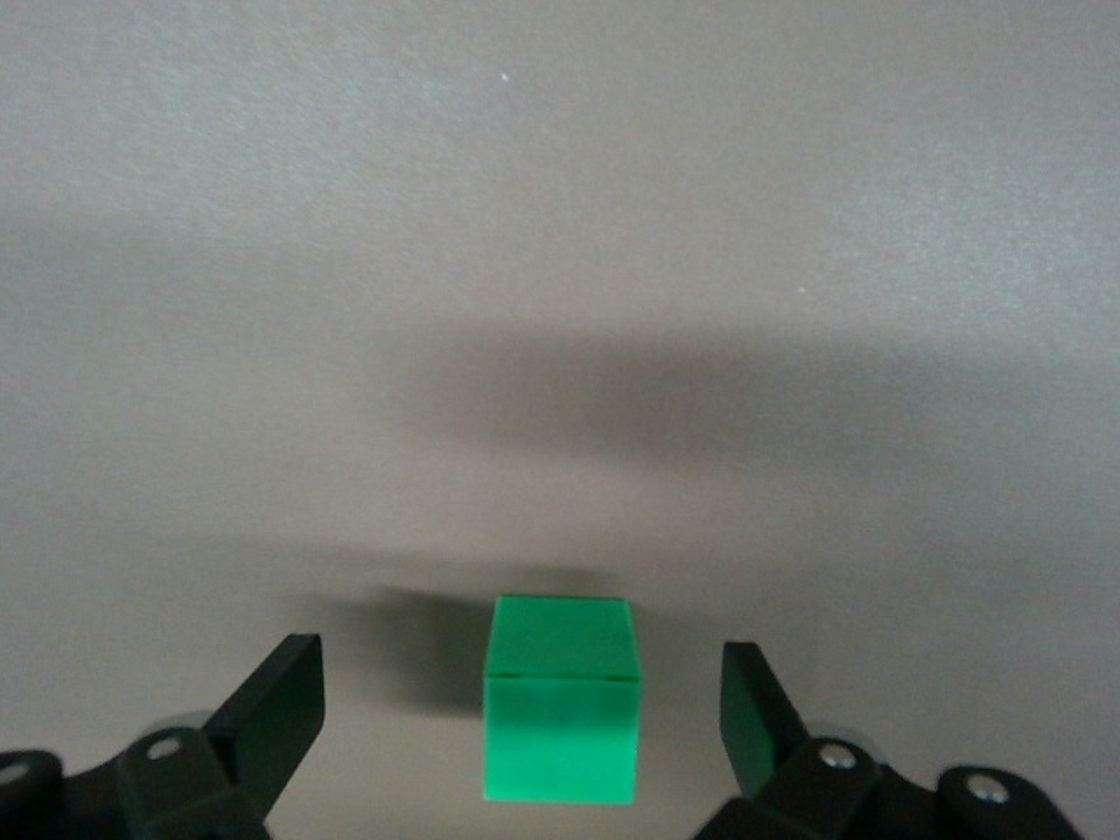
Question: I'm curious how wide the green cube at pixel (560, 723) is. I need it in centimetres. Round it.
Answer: Something like 3 cm.

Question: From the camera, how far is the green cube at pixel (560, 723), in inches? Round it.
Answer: 6 in from the camera.

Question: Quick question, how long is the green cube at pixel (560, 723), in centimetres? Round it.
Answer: Somewhere around 5 cm.

